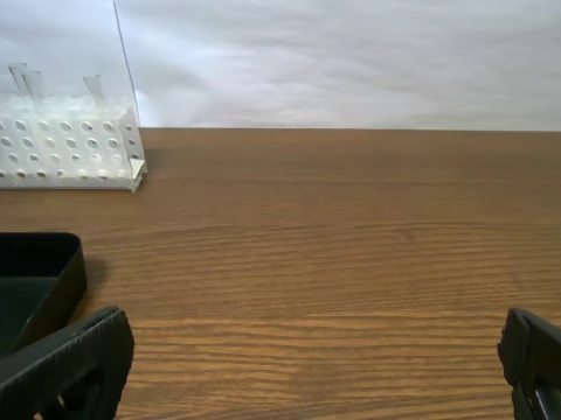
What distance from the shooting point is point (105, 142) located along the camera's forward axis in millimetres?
434

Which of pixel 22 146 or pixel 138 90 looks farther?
pixel 138 90

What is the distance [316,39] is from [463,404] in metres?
0.485

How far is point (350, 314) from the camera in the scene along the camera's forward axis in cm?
30.8

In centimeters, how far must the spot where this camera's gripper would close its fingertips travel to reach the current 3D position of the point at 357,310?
22.6

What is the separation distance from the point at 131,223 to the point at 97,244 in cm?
4.0

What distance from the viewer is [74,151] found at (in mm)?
442

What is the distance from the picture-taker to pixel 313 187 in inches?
18.54

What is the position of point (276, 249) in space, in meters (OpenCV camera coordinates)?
(-0.003, 0.038, 0.376)

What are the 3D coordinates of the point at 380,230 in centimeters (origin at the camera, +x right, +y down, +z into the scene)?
(10.7, 2.2, 39.9)

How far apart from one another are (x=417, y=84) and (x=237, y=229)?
379mm

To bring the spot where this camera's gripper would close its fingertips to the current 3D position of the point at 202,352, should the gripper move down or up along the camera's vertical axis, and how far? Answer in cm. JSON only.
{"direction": "down", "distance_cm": 7.4}

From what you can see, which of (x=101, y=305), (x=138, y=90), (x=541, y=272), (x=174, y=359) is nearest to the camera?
(x=174, y=359)

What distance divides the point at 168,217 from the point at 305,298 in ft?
0.603

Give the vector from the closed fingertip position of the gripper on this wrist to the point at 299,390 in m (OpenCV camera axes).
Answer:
(0.004, 0.092, 0.159)

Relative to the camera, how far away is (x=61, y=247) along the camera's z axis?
0.334 m

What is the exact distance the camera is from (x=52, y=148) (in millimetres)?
442

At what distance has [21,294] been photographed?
1.089 ft

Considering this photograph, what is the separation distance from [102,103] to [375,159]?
347 mm

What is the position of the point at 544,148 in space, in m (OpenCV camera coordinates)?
(0.418, -0.098, 0.565)

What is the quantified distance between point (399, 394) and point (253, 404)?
0.321ft

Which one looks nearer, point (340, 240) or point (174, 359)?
point (174, 359)

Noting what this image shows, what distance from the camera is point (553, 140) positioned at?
59.5 centimetres

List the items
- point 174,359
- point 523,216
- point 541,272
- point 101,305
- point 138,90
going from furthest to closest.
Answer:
point 138,90, point 523,216, point 541,272, point 101,305, point 174,359

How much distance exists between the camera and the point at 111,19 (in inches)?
20.89

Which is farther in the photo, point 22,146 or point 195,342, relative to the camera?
point 22,146

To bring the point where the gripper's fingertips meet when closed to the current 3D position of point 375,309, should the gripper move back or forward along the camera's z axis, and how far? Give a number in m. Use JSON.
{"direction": "forward", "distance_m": 0.214}
